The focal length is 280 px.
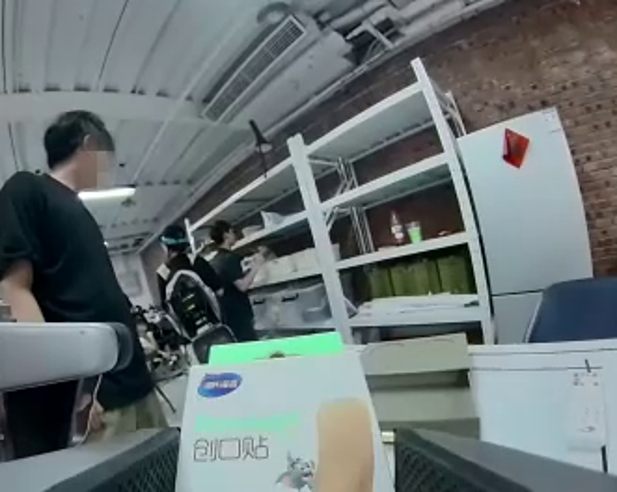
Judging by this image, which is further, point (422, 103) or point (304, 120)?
point (304, 120)

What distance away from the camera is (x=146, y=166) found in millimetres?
3434

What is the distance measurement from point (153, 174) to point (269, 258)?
2403 mm

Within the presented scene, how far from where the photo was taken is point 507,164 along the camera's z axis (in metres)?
1.252

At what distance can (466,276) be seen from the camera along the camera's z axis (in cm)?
162.2

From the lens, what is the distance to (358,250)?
2.522m

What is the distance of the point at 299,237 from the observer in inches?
116.59

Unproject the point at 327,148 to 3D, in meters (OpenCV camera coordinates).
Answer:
(0.139, -0.713, 2.039)

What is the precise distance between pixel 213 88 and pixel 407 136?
1.781m

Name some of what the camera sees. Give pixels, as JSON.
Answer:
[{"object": "small package", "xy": [287, 459]}]

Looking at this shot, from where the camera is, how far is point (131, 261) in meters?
4.998

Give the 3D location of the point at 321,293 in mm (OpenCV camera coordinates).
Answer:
(101, 358, 2107)

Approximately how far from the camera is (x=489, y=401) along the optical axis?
0.390 meters

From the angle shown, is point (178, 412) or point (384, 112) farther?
point (178, 412)

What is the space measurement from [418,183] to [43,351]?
2.115m

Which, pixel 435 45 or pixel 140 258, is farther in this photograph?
pixel 140 258

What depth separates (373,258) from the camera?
180.3cm

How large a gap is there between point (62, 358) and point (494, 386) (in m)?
0.595
